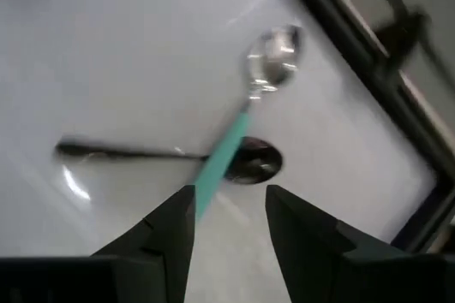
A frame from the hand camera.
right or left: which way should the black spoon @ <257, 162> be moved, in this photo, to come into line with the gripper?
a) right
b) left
b
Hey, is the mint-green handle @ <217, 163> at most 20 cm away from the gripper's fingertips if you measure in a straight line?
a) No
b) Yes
b
